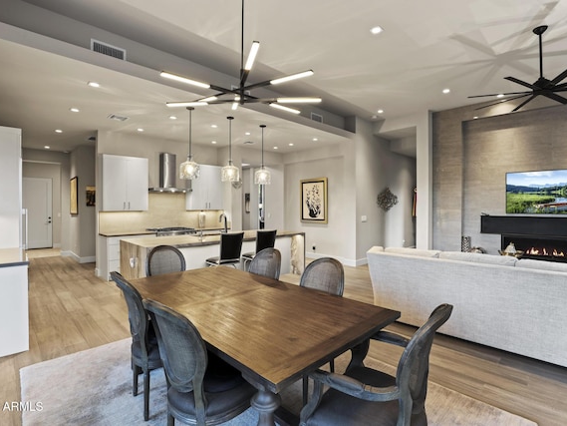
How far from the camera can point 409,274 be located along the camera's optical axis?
3291 millimetres

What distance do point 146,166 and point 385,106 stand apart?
5082 mm

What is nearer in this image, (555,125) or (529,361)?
(529,361)

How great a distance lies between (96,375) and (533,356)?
12.3 ft

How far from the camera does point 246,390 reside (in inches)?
63.3

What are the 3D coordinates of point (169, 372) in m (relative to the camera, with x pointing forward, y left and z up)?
(1.54, 0.57, -0.80)

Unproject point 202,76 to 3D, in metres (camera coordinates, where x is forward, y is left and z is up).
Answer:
(4.50, 1.18, 1.99)

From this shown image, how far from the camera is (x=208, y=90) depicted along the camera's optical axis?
434 cm

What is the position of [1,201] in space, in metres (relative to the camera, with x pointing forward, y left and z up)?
(3.84, 3.47, 0.15)

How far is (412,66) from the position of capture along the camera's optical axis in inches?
172

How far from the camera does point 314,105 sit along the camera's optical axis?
6.41 metres

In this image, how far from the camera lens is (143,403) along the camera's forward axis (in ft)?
6.97

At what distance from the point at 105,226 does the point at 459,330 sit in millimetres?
6382

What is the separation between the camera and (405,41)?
370 centimetres

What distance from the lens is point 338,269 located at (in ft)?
7.94

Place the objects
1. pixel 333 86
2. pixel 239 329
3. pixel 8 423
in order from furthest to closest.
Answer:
pixel 333 86 → pixel 8 423 → pixel 239 329

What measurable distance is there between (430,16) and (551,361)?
11.5 feet

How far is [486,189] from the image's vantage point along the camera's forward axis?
6130mm

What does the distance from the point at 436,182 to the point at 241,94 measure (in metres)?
5.27

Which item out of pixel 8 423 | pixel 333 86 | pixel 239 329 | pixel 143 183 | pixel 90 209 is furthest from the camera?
pixel 90 209

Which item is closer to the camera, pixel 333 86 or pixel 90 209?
pixel 333 86

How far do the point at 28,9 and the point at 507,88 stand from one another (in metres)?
6.76

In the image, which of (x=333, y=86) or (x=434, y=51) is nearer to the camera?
(x=434, y=51)
